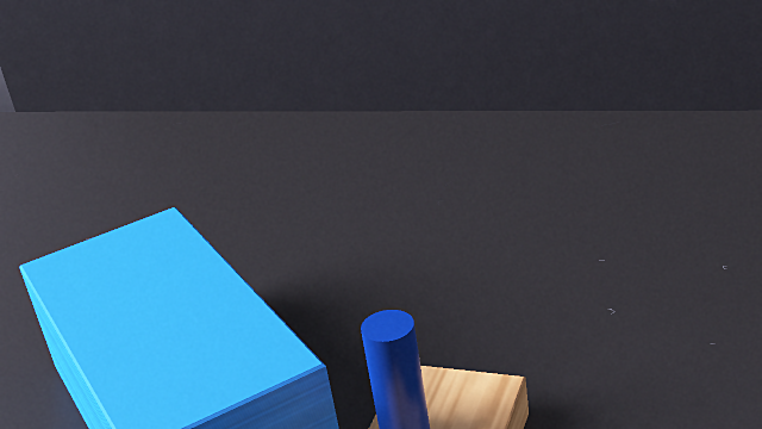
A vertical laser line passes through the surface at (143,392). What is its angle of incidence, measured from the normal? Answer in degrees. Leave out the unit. 0
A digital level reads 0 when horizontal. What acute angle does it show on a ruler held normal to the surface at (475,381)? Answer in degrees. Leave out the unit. 90
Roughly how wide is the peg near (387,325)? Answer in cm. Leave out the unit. 1.5
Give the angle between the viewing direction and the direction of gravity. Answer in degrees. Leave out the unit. 60
